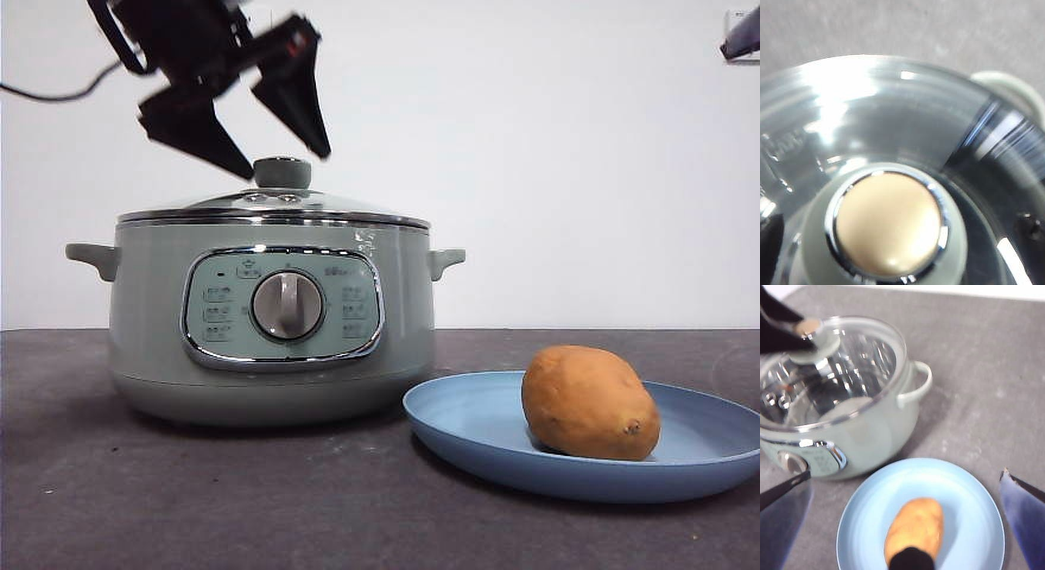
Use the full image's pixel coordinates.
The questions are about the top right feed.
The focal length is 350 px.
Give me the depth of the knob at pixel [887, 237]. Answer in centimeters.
12.6
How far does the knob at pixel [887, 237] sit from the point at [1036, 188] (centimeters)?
13.1
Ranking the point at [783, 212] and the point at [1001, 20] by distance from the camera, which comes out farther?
point at [1001, 20]
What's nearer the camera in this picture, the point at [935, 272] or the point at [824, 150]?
point at [935, 272]
